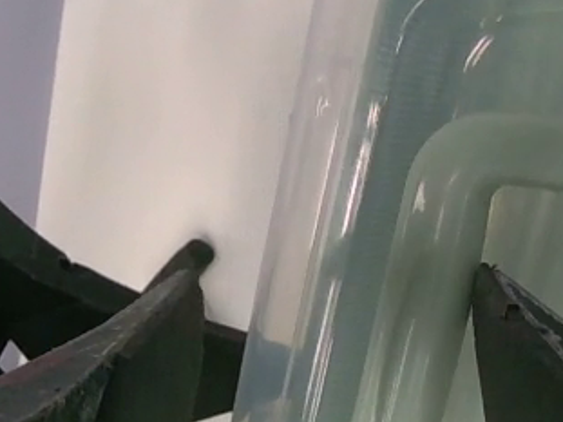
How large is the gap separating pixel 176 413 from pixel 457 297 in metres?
0.061

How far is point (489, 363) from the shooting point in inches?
5.05

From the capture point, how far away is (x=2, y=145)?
65.5 cm

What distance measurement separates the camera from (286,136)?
1.458 feet

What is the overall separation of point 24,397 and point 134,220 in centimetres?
47.3

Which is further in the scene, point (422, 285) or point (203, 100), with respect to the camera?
point (203, 100)

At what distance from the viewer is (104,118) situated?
56.4 cm

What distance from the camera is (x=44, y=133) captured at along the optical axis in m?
0.669

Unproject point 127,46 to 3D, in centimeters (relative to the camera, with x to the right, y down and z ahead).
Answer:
(-11.4, -12.3, 53.9)

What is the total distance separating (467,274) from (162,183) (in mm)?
400

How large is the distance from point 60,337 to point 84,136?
0.386 m

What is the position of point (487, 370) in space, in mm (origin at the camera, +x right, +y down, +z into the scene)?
(39, 30, 130)

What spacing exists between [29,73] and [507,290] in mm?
601

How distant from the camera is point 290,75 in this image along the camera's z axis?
1.436ft

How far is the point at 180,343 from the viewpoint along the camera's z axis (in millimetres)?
128

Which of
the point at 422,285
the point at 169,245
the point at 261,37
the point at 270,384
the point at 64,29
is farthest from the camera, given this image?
the point at 64,29

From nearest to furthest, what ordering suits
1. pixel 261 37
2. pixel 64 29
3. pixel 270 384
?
pixel 270 384 → pixel 261 37 → pixel 64 29

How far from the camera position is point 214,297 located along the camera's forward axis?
500mm

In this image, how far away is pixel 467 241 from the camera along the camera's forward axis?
0.146m

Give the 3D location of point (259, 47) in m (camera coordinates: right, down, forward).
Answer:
(-0.013, -0.104, 0.453)

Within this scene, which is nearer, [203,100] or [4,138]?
[203,100]

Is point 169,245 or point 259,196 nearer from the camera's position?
point 259,196

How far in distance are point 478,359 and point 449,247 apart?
0.024 metres
